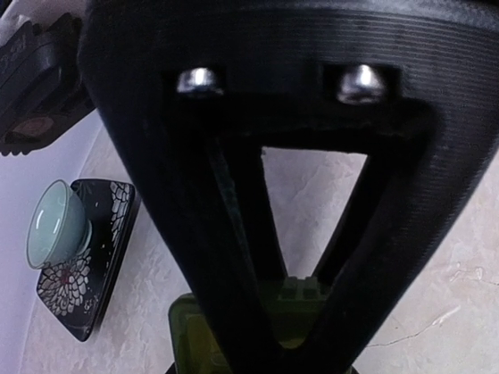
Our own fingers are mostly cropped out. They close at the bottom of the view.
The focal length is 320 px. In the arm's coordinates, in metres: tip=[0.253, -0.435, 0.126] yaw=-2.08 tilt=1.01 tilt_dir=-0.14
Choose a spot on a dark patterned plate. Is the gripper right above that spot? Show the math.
Dark patterned plate: pixel (75, 287)
Going straight down, the gripper lands at: (260, 370)
Gap right in the image: about -0.336 m
Gap up in the image: about 0.081 m
Image right, in the arm's axes = (cos(yaw), sin(yaw)) = (cos(-2.08), sin(-2.08)) = (-0.487, -0.873)
Image up, in the arm's axes = (-sin(yaw), cos(yaw)) = (0.873, -0.487)
Move = gap right * image right + gap up * image up = -0.336 * (-0.487, -0.873) + 0.081 * (0.873, -0.487) = (0.234, 0.254) m
Target = tip + move = (0.253, -0.435) + (0.234, 0.254) = (0.487, -0.181) m
Distance to move = sqrt(0.234^2 + 0.254^2) = 0.345 m
Lined up (within 0.02 m)? 0.345 >= 0.02, so no
